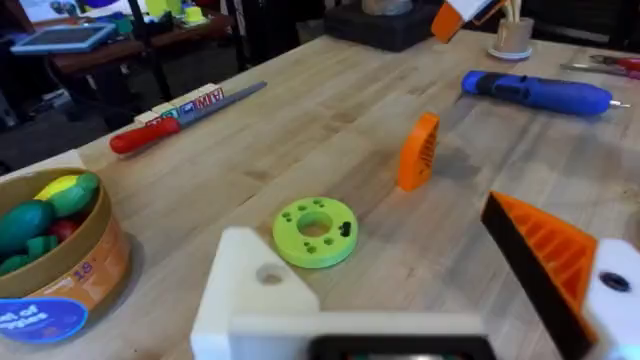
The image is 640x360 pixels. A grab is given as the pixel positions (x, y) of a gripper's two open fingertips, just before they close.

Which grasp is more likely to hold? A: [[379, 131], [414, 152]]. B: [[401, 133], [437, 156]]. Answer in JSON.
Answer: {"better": "B", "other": "slips"}

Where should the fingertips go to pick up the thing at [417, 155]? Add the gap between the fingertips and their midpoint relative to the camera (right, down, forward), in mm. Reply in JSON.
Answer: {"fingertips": [[405, 135], [436, 152]], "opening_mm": 46, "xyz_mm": [118, -46, 417]}

